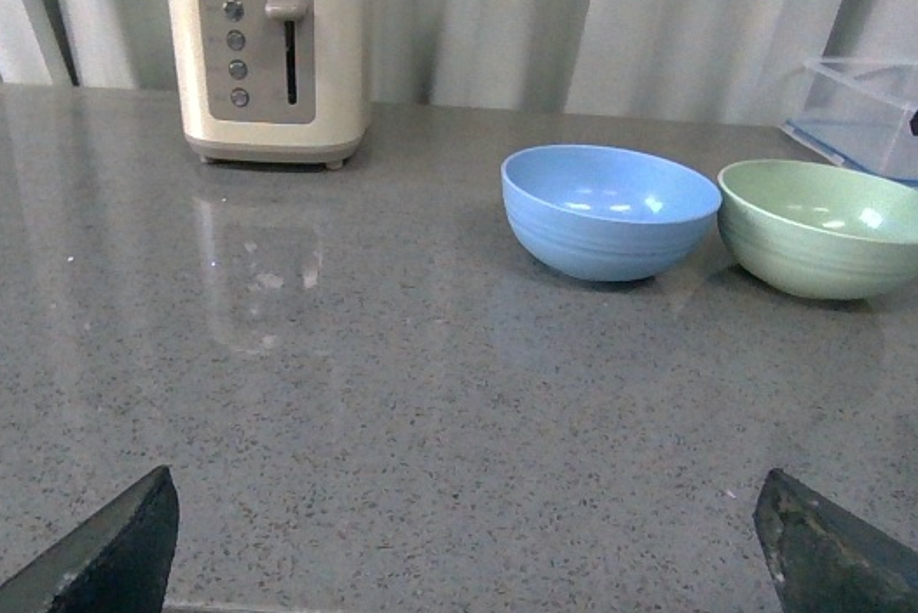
Measured at the fingertips, my distance to the green bowl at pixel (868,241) is 364 mm.
